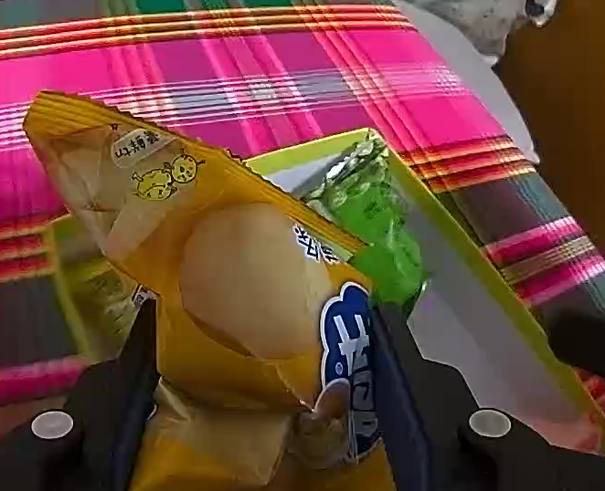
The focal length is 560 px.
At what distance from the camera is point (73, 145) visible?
9.9cm

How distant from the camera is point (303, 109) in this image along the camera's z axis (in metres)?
0.303

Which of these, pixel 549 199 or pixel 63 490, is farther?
pixel 549 199

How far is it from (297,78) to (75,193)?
0.239 meters

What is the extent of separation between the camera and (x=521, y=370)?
0.224 meters

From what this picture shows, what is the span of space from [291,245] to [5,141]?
198 mm

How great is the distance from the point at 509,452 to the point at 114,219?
7.7 cm

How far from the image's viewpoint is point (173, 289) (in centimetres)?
9.2

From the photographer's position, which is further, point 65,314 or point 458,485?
point 65,314

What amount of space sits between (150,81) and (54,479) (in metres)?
0.251

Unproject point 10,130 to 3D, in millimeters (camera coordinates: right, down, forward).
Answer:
(-141, -53, 241)

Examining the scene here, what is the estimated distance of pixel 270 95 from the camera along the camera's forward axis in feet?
0.994

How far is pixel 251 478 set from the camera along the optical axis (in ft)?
0.287

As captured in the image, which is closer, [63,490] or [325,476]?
[63,490]

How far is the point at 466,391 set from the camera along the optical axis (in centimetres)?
9.2

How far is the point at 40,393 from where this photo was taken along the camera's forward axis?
182 mm

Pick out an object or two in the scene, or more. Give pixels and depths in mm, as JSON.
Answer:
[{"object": "yellow snack bag", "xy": [232, 293], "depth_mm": 95}]

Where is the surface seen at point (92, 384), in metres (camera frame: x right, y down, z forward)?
(-0.035, 0.024, 0.089)
